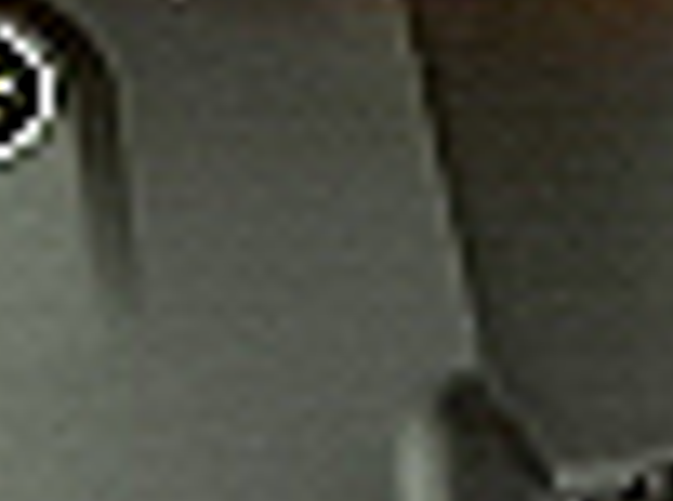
Question: Checking: how far is the surface at (112, 151) from my camera right now? No need to be exact.
Answer: approx. 18 in

Question: What's the distance from my viewpoint to the surface at (547, 243)? No need to be exact.
Answer: approx. 20 in

Question: Can you tell how far the surface at (640, 243) is from the camera? No need to be exact.
Answer: approx. 20 in

Question: Does the surface at (283, 402) fall at a range of less than 40 in from the camera? (Y/N)
Answer: Y

